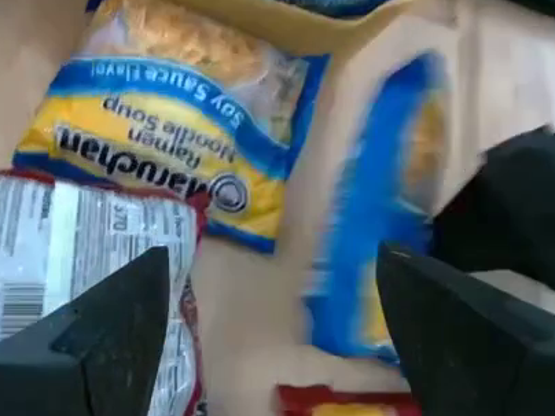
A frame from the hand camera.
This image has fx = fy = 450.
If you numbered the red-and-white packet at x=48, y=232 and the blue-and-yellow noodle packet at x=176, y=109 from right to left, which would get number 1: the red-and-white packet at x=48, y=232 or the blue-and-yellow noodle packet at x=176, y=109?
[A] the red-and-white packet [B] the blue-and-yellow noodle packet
B
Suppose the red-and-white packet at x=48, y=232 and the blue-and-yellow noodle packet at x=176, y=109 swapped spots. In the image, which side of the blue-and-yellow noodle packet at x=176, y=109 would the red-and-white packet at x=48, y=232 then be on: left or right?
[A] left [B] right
B
